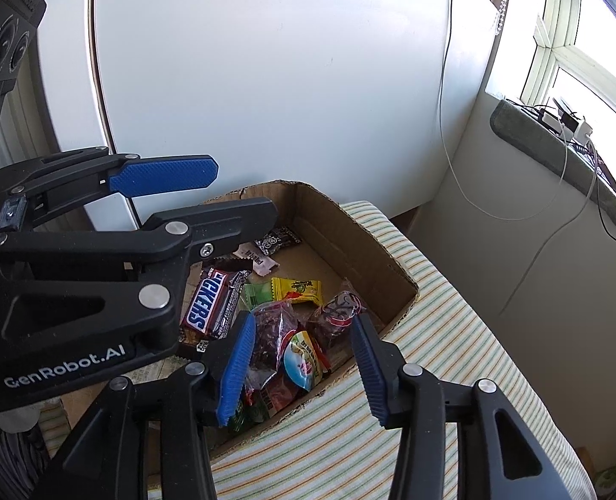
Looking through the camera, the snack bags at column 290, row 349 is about 151mm away.
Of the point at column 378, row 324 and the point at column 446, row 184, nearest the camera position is the point at column 378, row 324.
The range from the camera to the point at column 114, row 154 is 99mm.
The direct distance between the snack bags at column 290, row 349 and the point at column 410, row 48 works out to 353mm.
